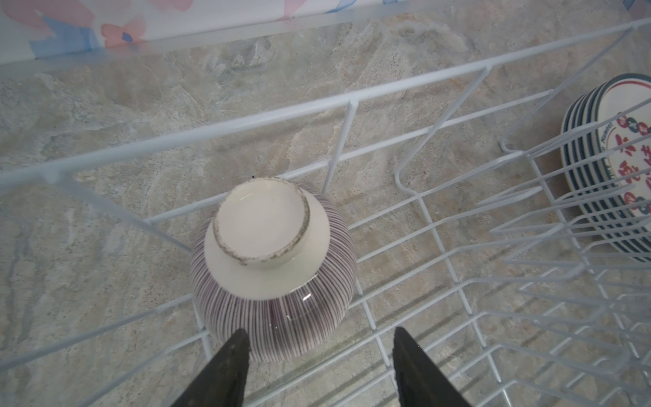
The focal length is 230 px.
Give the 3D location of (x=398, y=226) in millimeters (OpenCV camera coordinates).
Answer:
(69, 21, 220)

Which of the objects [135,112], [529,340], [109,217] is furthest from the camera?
[529,340]

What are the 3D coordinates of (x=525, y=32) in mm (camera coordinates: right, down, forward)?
(278, -221, 331)

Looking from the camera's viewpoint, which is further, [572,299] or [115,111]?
[572,299]

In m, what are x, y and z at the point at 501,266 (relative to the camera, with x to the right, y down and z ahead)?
(0.177, 0.059, 0.234)

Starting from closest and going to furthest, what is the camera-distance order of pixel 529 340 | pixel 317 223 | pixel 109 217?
pixel 317 223 → pixel 109 217 → pixel 529 340

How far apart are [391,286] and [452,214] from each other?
9.7 cm

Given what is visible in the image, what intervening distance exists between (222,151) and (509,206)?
299mm

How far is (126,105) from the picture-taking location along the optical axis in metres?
0.193

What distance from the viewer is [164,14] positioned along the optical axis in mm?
217

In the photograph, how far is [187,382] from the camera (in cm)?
15.7

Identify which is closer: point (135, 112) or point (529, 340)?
point (135, 112)

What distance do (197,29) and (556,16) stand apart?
49.6 cm

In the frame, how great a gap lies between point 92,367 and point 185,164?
146 millimetres

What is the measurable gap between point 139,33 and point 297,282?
0.901ft

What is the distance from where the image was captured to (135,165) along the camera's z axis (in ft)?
0.602

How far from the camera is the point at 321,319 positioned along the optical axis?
4.61 inches

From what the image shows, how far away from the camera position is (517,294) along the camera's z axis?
0.756ft

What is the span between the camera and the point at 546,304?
235 mm

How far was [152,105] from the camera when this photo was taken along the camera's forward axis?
198 millimetres

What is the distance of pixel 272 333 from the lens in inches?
4.28

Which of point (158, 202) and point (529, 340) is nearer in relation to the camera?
point (158, 202)

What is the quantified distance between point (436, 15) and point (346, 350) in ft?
1.236
